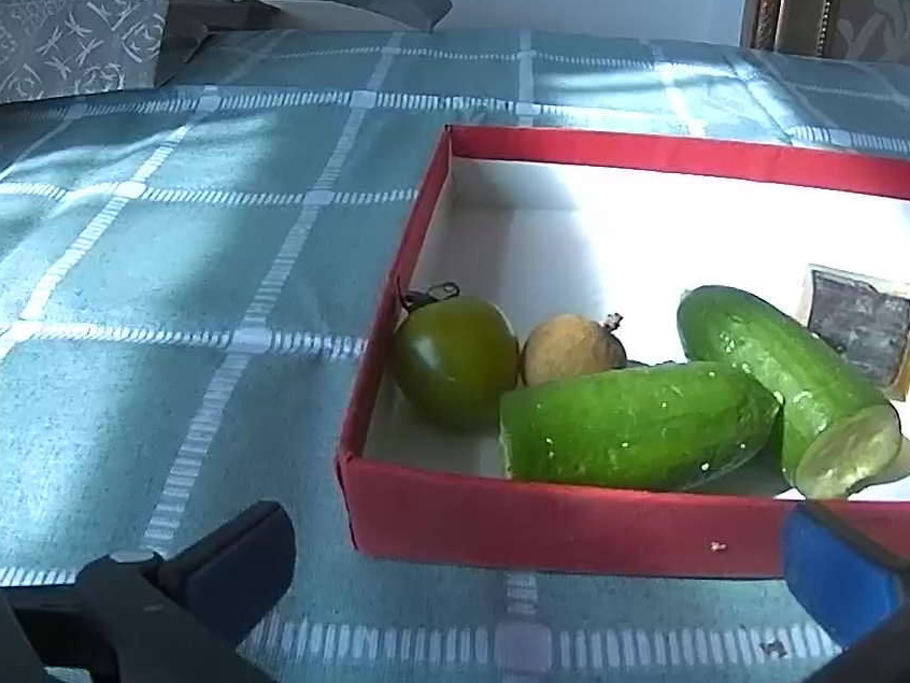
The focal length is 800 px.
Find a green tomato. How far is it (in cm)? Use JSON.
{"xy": [455, 359], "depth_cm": 20.6}
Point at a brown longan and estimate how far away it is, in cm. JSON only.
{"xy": [570, 351], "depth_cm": 21.1}
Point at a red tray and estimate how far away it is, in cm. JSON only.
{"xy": [566, 524], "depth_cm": 16.8}
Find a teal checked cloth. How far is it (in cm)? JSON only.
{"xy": [82, 322], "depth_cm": 24.7}
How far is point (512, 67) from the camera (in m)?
0.49
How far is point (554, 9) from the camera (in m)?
0.67
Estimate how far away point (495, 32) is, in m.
0.55
